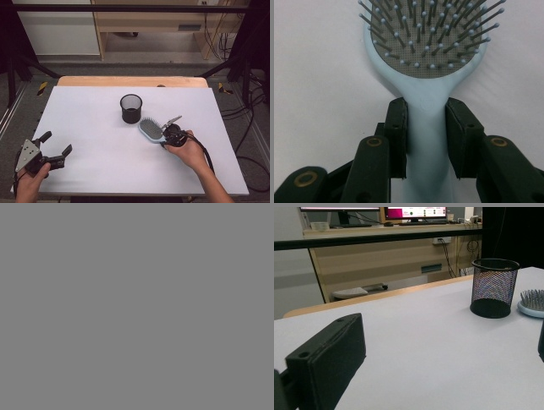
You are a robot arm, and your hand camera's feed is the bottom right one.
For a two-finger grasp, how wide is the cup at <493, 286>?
7.5 centimetres
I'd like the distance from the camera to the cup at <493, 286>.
32.8 centimetres
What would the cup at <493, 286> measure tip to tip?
12.5 centimetres
